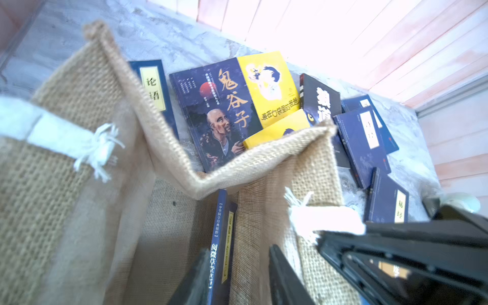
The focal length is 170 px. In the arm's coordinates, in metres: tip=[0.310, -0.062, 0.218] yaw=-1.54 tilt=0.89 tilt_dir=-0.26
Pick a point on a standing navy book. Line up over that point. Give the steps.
Standing navy book: at (220, 237)
Where the gripper would land: (197, 236)
Error right in the picture ~ 0.006 m
Error up in the picture ~ 0.004 m
Picture right, in the arm's axes = (cos(yaw), sin(yaw)) = (cos(-1.54), sin(-1.54)) = (0.031, -1.000)
Picture up, in the arm's axes = (-sin(yaw), cos(yaw)) = (1.000, 0.031)
Move = error right * picture right + error up * picture up = 0.006 * (0.031, -1.000) + 0.004 * (1.000, 0.031) = (0.004, -0.006) m
Goal = tip + move = (0.310, -0.062) + (0.004, -0.006) = (0.314, -0.068) m
Distance to move = sqrt(0.004**2 + (-0.006)**2) = 0.007 m
Lined up before the move (within 0.02 m)? 0.007 < 0.02, so yes
